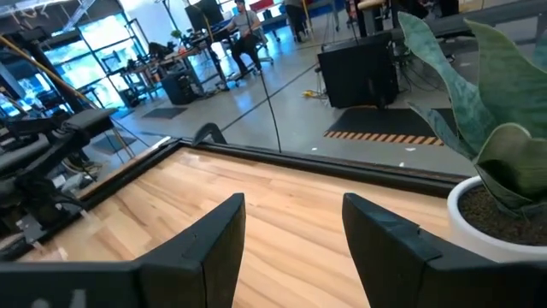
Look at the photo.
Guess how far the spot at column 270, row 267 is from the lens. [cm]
36.2cm.
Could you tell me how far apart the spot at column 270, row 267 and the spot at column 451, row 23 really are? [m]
2.529m.
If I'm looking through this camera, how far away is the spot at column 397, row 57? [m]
2.467m.
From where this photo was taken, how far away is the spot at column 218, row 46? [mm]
4660mm.
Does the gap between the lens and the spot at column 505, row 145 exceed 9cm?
Yep.
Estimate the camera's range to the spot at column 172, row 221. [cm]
52.8cm.
